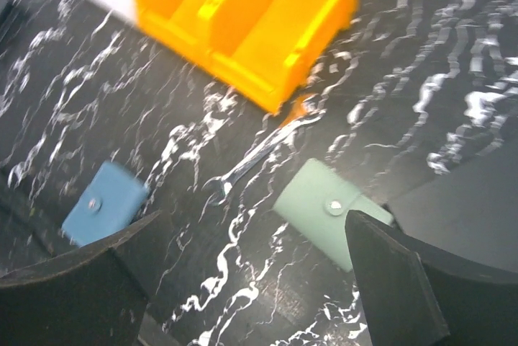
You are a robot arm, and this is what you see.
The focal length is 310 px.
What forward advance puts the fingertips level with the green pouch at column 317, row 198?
approx. 109 mm
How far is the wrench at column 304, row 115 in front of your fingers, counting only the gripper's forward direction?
approx. 215 mm
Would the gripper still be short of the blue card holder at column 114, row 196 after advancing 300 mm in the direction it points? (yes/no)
no
